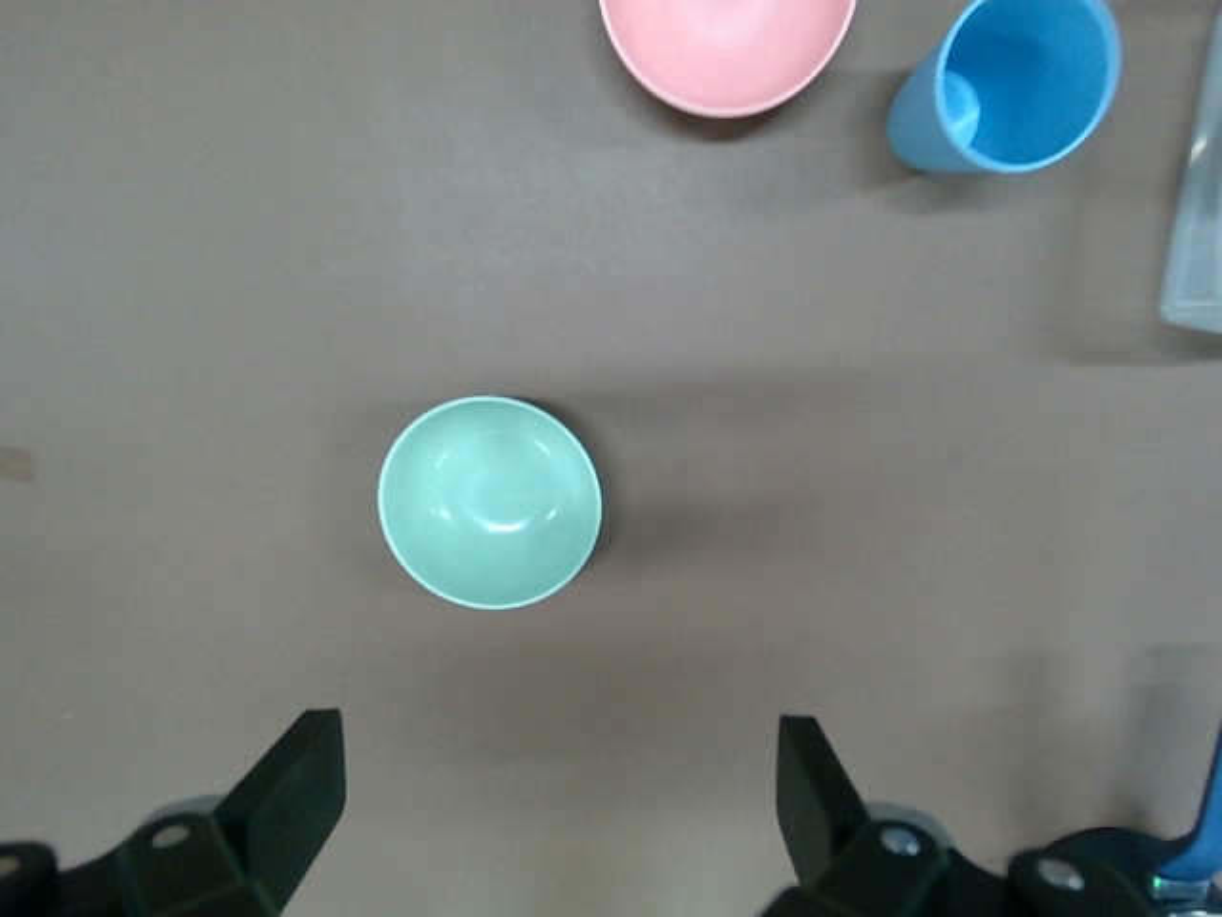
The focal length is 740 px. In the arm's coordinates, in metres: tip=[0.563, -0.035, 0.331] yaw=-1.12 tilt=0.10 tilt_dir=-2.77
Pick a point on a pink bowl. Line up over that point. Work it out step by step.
Pink bowl: at (718, 58)
Going straight down, the gripper lands at: (598, 441)
Gap right in the image: about 0.071 m
Gap up in the image: about 0.228 m
Image right, in the arm's axes = (cos(yaw), sin(yaw)) = (cos(-1.12), sin(-1.12)) = (0.436, -0.900)
Image up, in the arm's axes = (-sin(yaw), cos(yaw)) = (0.900, 0.436)
Move = gap right * image right + gap up * image up = 0.071 * (0.436, -0.900) + 0.228 * (0.900, 0.436) = (0.236, 0.036) m
Target = tip + move = (0.563, -0.035) + (0.236, 0.036) = (0.799, 0.001) m
Distance to move = sqrt(0.236^2 + 0.036^2) = 0.239 m
Already lined up (within 0.02 m)? 0.239 >= 0.02, so no
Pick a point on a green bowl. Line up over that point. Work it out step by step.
Green bowl: at (489, 497)
Going straight down, the gripper lands at: (598, 441)
Gap right in the image: about -0.073 m
Gap up in the image: about -0.037 m
Image right, in the arm's axes = (cos(yaw), sin(yaw)) = (cos(-1.12), sin(-1.12)) = (0.436, -0.900)
Image up, in the arm's axes = (-sin(yaw), cos(yaw)) = (0.900, 0.436)
Move = gap right * image right + gap up * image up = -0.073 * (0.436, -0.900) + (-0.037) * (0.900, 0.436) = (-0.065, 0.050) m
Target = tip + move = (0.563, -0.035) + (-0.065, 0.050) = (0.498, 0.015) m
Distance to move = sqrt((-0.065)^2 + 0.050^2) = 0.082 m
Already lined up (within 0.02 m)? 0.082 >= 0.02, so no
